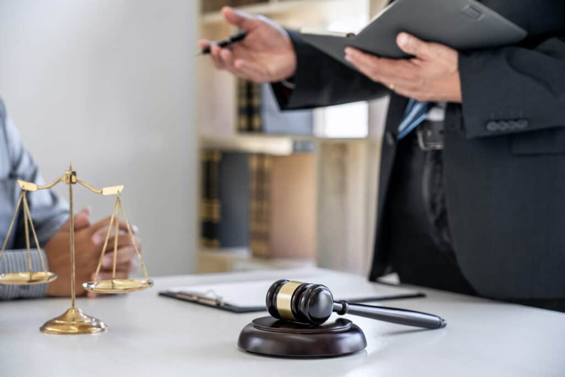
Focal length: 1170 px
<question>Which lies at the greater depth: the clipboard at (260, 290) or the black pen at (225, 42)?</question>
<answer>black pen</answer>
<question>Assess if the spot at (537, 276) is at a larger distance from the camera than the scale pan at (117, 285). (yes/no)</question>
<answer>Yes</answer>
<question>camera distance: the dark wooden sounding block at (300, 338) less than the spot at (453, 104)? (yes/no)</question>
<answer>Yes</answer>
